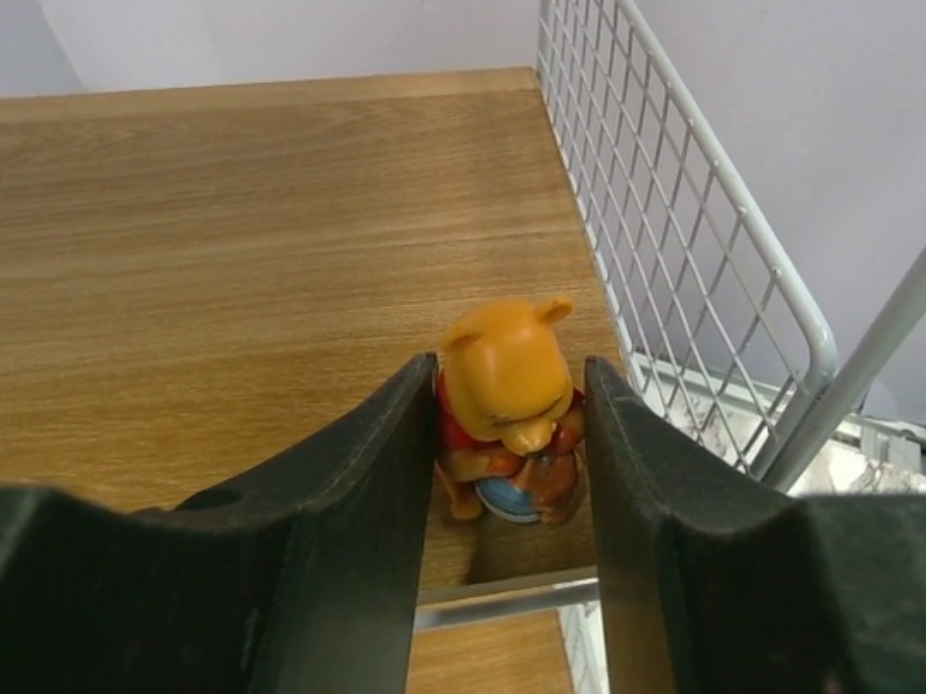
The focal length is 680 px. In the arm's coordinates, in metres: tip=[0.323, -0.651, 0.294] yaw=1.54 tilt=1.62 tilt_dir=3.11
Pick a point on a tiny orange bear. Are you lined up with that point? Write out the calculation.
Tiny orange bear: at (510, 400)
Going straight down, the gripper lands at: (502, 673)
Gap right in the picture ≈ 0.000 m
Gap up in the picture ≈ -0.024 m (as if seen from straight overhead; perspective puts the point's pixel above the landing spot)
Picture right, in the arm's axes = (cos(yaw), sin(yaw)) = (cos(1.54), sin(1.54)) = (0.031, 1.000)
Picture up, in the arm's axes = (-sin(yaw), cos(yaw)) = (-1.000, 0.031)
Move = gap right * picture right + gap up * picture up = 0.000 * (0.031, 1.000) + (-0.024) * (-1.000, 0.031) = (0.024, -0.001) m
Goal = tip + move = (0.323, -0.651) + (0.024, -0.001) = (0.347, -0.652) m
Length of the move = sqrt(0.024^2 + (-0.001)^2) = 0.024 m
Lined up (within 0.02 m)? 0.024 >= 0.02, so no
